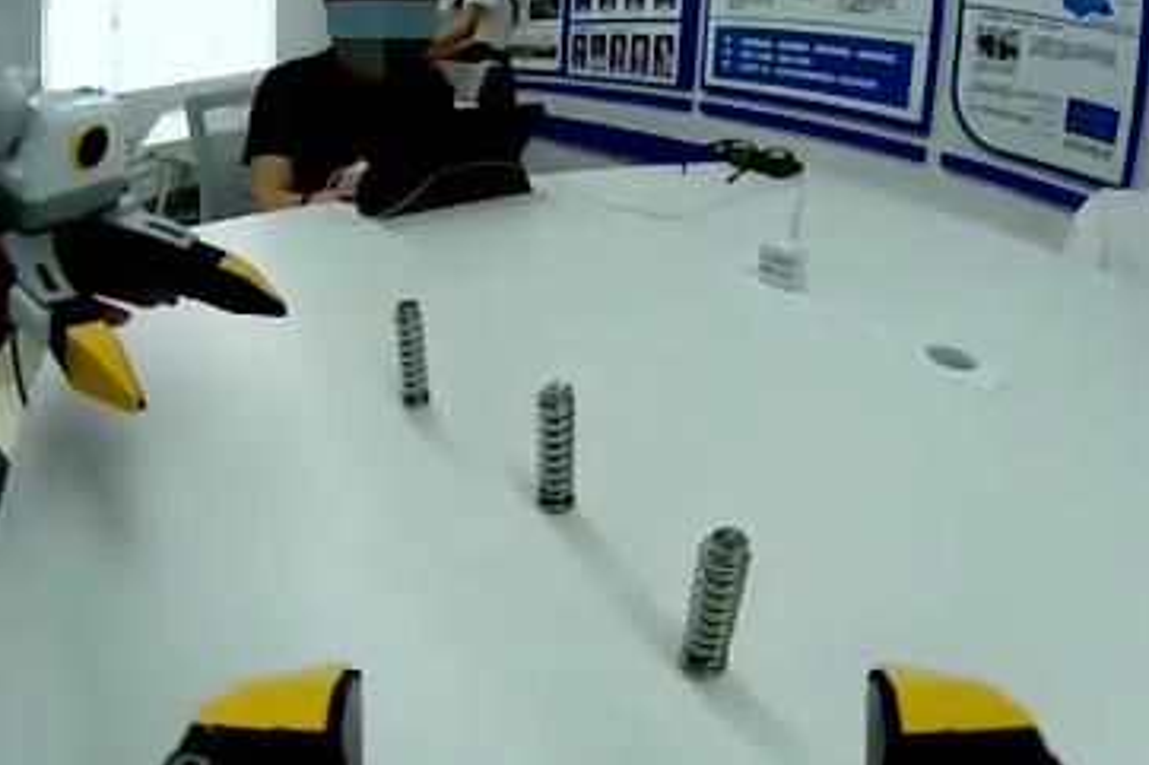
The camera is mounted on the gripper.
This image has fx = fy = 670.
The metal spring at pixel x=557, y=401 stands 5 centimeters high.
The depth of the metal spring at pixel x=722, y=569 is 19 centimeters.
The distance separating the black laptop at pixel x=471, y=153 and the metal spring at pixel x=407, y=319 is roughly 51 centimeters.
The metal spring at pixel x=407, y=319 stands 5 centimeters high.
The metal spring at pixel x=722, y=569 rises 6 centimeters from the table.
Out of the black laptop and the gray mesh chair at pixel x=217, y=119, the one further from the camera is the gray mesh chair.
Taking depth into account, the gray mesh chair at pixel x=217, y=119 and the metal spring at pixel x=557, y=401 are 128 centimeters apart.
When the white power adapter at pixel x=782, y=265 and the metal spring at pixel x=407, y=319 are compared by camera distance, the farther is the white power adapter.
